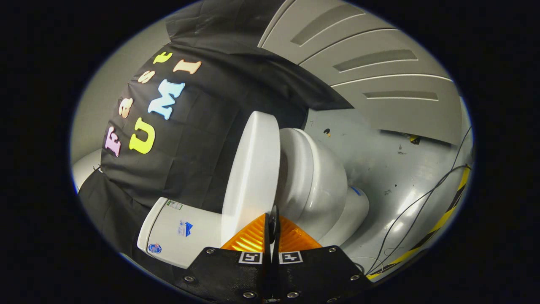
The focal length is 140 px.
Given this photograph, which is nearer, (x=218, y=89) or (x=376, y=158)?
(x=376, y=158)

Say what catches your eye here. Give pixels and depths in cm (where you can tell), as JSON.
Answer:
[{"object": "bowl", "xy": [320, 185]}, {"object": "yellow-black striped tape", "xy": [443, 220]}, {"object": "seat", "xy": [293, 169]}, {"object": "tank", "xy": [179, 230], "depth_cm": 30.9}]

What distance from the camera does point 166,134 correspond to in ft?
2.777

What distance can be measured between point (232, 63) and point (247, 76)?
0.199 meters

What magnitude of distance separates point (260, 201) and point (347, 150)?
69.1cm

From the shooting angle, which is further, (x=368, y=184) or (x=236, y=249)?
(x=368, y=184)

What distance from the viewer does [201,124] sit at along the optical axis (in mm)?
941

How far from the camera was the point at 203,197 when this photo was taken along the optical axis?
3.416 ft

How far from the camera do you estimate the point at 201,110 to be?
91.4cm

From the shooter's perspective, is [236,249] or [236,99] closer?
[236,249]

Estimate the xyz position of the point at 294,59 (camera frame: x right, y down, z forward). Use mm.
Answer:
(51, -271, 253)

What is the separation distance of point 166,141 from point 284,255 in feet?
3.977

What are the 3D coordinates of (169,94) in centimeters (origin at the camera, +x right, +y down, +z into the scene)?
(-89.1, -58.4, 78.1)

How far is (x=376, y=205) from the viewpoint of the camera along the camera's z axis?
402 mm

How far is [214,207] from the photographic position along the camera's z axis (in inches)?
42.59

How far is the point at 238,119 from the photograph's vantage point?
3.382 ft

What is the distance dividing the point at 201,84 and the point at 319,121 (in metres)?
1.037

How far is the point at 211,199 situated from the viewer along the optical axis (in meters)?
1.068
